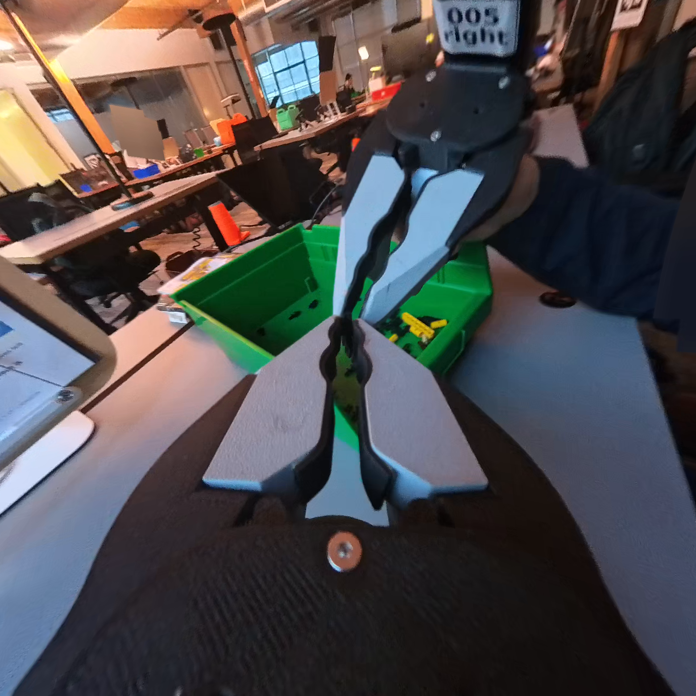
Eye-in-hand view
1. How far off is point (317, 369) from whoever took this picture, in meters? Round it.
Roughly 0.10 metres from the viewpoint.
2. Is point (467, 112) less than 0.07 metres from the camera? Answer yes or no.
no
3. What's the distance from my viewpoint to the green bin seen at (241, 286), in meters? Round it.
0.40 metres from the camera.
4. What's the depth to point (340, 434), in meters? Round it.
Maybe 0.25 metres.
5. what's the real distance point (540, 286) to the green bin seen at (241, 286)
(Unit: meters) Round it.
roughly 0.39 metres
6. Compare point (540, 286) with point (485, 633): which one is closer to the camera?
Should be point (485, 633).
7. Which is closer to the camera if you compare point (508, 80) and point (131, 190)?
Point (508, 80) is nearer.
